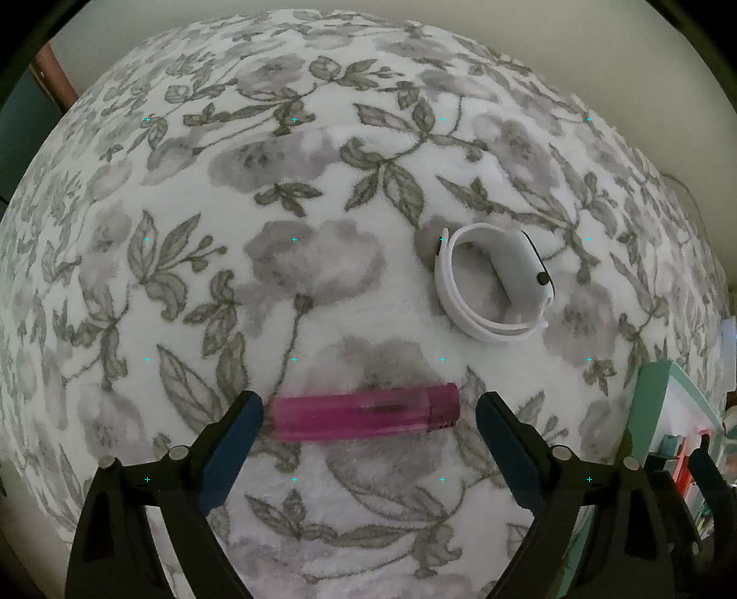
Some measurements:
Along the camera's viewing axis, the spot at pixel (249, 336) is 122 mm out.
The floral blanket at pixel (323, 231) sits 133 mm from the camera.
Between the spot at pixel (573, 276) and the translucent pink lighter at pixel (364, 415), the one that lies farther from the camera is the spot at pixel (573, 276).
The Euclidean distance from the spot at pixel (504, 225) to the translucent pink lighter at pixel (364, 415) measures 121 mm.
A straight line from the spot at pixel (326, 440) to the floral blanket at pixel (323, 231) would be 98 mm long.
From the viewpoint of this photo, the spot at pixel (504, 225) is 137 mm away.
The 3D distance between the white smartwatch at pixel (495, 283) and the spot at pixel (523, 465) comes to 91 mm.
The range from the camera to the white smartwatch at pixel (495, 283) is 133 mm.
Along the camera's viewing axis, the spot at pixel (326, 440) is 116 mm out.
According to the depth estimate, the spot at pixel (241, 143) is 142 mm from the camera.
